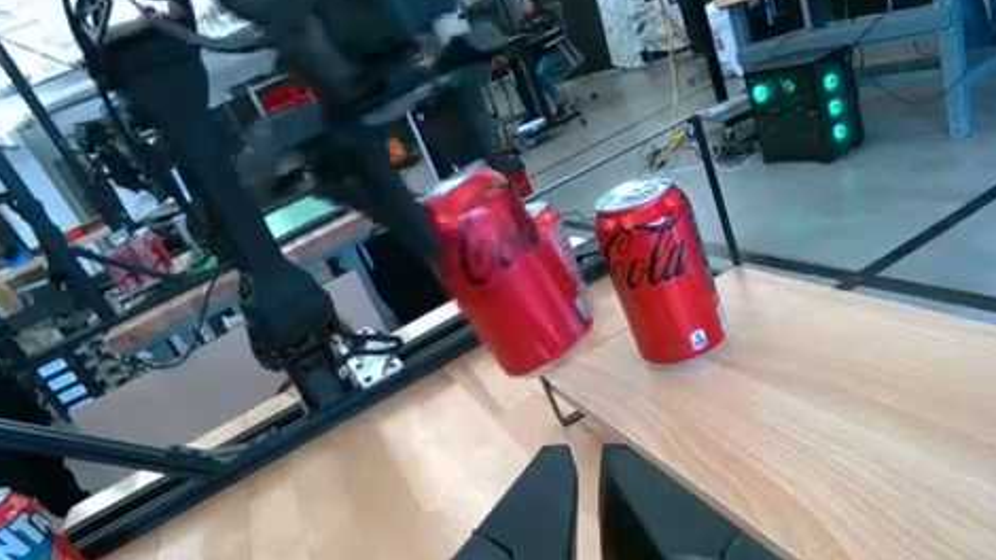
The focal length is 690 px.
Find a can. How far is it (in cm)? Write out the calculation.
Pixel: (509, 281)
Edge pixels: (442, 184), (560, 355)
Apparent size = sqrt((560 - 442)^2 + (355 - 184)^2) = 208 px
Actual size ≈ 12.3 cm
Distance from the camera = focal length * actual size / apparent size = 690 * 12.3 / 208 = 40.8 cm
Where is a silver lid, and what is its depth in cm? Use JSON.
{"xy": [636, 194], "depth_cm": 45.5}
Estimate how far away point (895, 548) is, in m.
0.290
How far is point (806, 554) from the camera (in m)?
0.305
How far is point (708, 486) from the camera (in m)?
0.368
